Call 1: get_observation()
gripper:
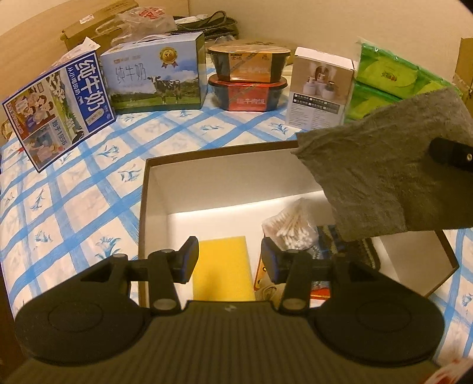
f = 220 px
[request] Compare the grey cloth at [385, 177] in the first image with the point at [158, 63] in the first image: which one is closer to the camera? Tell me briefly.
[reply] the grey cloth at [385, 177] in the first image
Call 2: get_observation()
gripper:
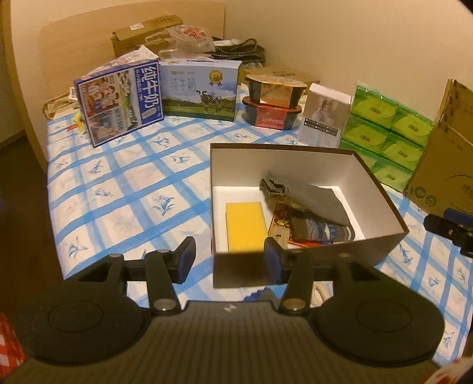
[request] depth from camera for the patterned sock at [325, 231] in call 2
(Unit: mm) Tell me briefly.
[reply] 401 mm, roughly.
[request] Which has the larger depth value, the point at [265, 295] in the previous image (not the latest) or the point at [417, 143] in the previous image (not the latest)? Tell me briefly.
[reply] My answer is the point at [265, 295] in the previous image (not the latest).
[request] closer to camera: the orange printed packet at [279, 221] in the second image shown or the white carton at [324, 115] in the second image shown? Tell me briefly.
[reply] Pretty sure it's the orange printed packet.
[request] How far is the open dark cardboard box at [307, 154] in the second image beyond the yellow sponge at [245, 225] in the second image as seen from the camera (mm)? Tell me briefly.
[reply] Depth difference is 70 mm.
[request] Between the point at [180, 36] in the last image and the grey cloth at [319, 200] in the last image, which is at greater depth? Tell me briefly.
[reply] Probably the point at [180, 36] in the last image.
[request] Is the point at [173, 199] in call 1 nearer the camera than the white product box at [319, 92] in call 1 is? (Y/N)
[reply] Y
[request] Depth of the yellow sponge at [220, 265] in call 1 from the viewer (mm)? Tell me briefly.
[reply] Maybe 251 mm.
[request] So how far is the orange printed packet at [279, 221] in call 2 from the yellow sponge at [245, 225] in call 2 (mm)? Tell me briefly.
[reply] Roughly 88 mm in a straight line.
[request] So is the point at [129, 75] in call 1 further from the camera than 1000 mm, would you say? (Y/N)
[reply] N
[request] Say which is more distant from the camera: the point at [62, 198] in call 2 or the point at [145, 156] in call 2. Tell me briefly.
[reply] I think the point at [145, 156] in call 2.
